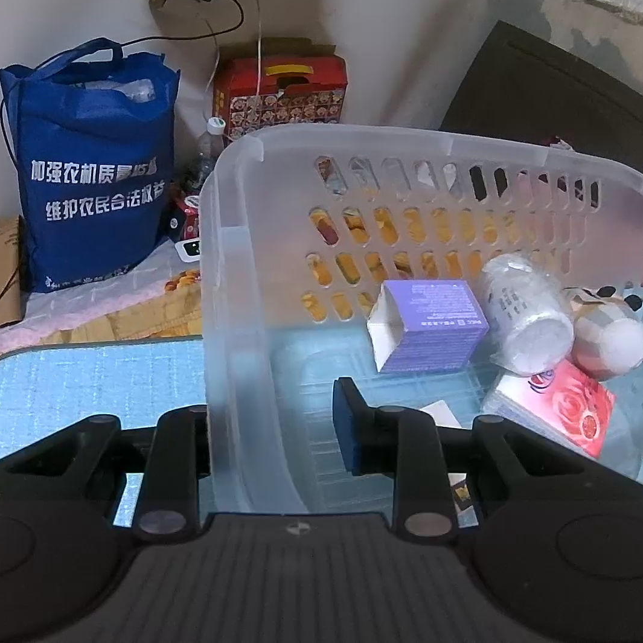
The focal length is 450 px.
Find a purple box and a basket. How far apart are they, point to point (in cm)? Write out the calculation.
Purple box: at (422, 325), depth ~ 22.2 cm
Basket: at (309, 214), depth ~ 21.3 cm
Difference across the image ~ 7.9 cm
Depth difference = 22.2 - 21.3 = 0.9 cm
Total distance = sqrt(difference across the image**2 + depth difference**2) = sqrt(7.9**2 + 0.9**2) = 8.0 cm
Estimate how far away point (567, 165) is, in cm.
22.3
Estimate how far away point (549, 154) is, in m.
0.217
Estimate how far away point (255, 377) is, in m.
0.109
